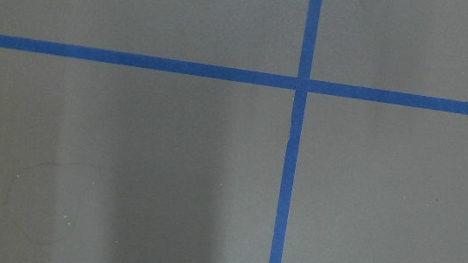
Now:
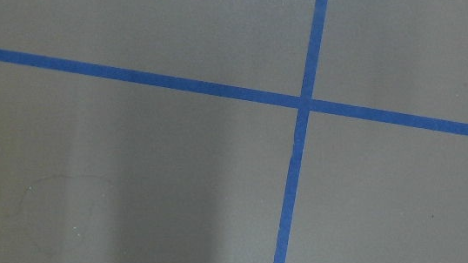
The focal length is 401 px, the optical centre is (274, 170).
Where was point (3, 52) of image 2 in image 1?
out of view
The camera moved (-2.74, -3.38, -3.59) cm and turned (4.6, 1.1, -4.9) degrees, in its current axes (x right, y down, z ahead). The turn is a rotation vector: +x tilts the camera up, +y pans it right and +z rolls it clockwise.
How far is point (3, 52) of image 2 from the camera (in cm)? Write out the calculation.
Same point in image 1: out of view, so can't triangulate
Depth by eye ≈ 35.3 cm
